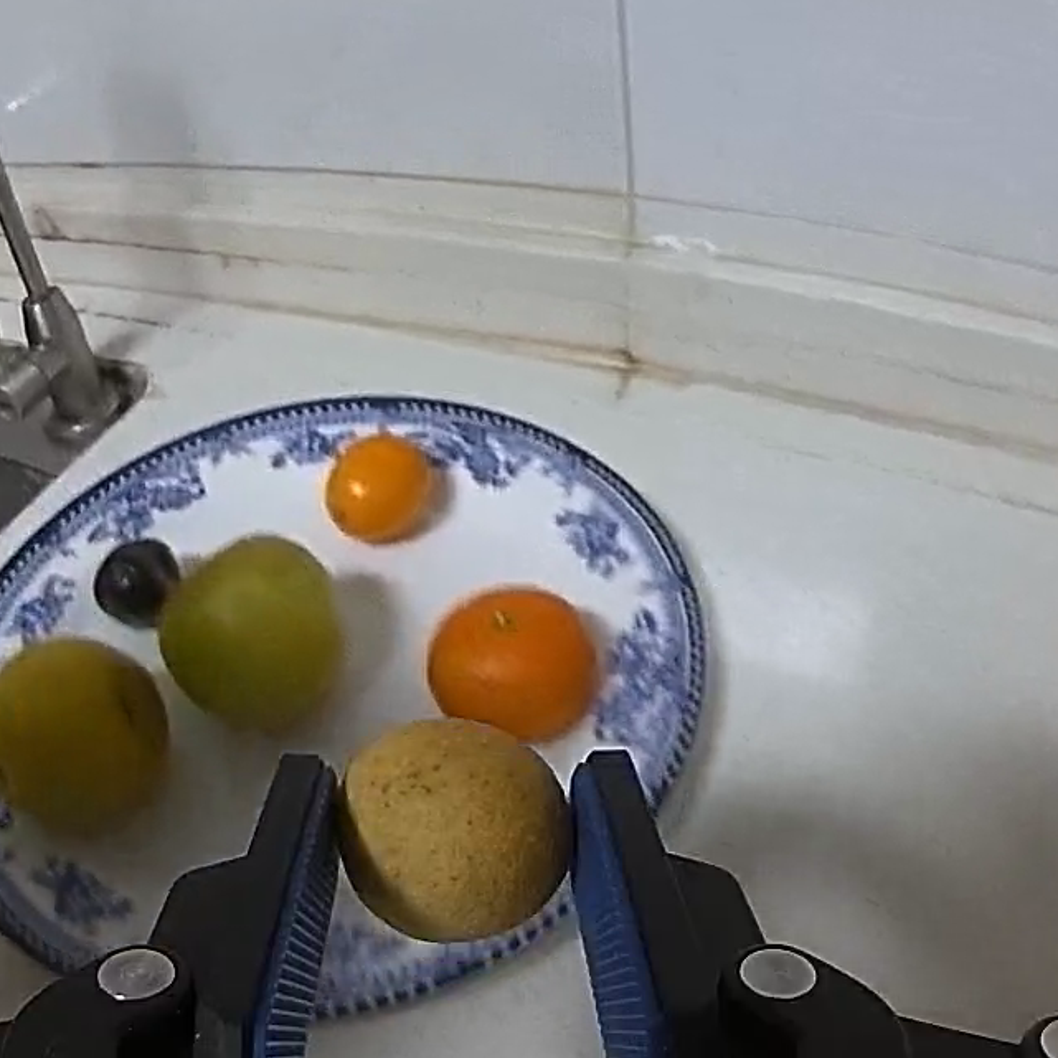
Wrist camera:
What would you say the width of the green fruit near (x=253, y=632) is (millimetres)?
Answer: 47 mm
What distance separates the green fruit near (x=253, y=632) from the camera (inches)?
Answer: 9 in
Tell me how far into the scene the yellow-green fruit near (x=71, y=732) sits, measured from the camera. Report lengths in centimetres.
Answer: 22 cm
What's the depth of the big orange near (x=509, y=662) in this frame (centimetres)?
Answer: 24 cm
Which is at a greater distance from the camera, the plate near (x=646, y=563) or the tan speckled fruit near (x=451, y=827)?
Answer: The plate
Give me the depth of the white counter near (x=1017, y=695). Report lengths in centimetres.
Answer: 24 cm
